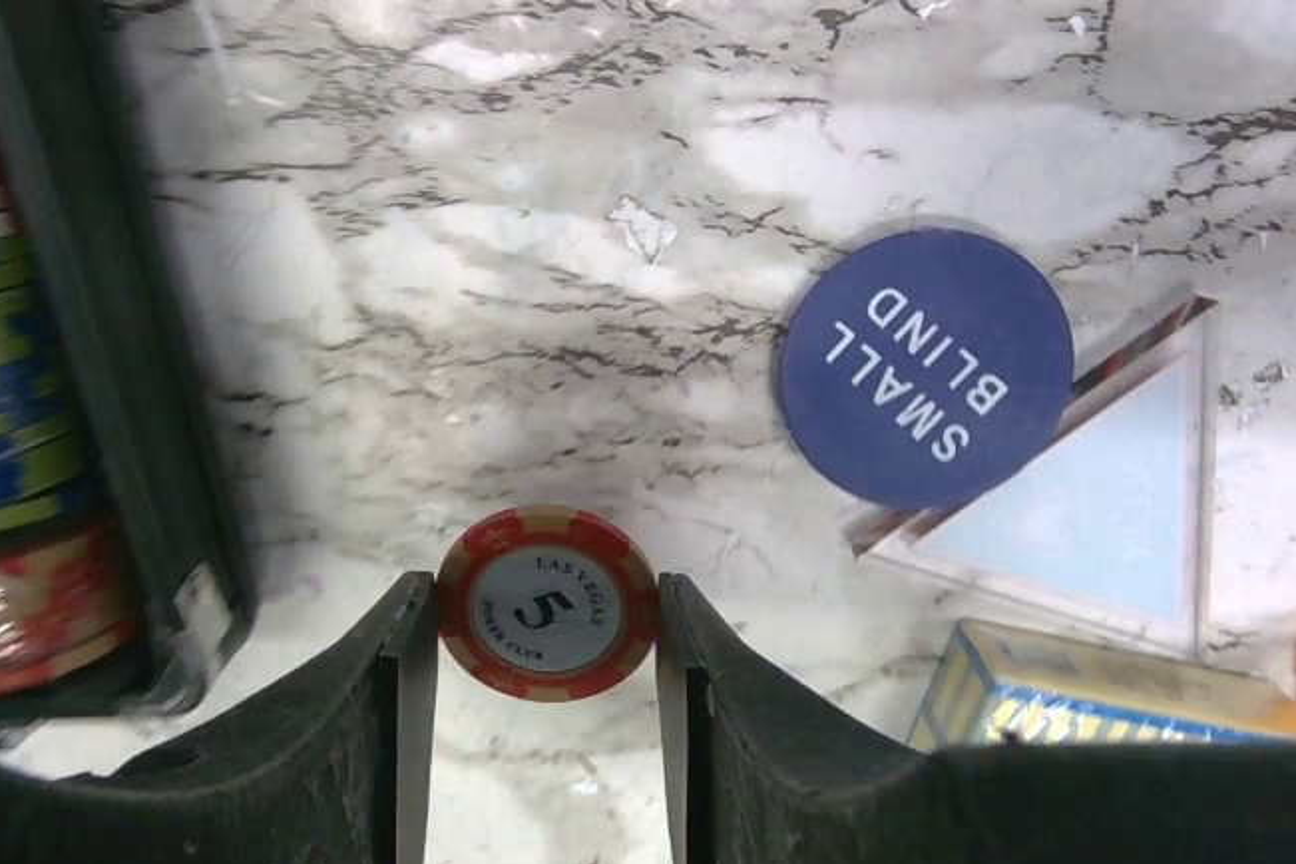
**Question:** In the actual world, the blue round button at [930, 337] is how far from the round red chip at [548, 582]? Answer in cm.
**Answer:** about 8 centimeters

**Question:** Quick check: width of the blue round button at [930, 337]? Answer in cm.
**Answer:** about 5 centimeters

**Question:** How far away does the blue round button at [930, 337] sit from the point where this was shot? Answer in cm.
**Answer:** about 14 centimeters

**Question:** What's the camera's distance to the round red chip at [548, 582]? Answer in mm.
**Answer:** about 147 millimeters

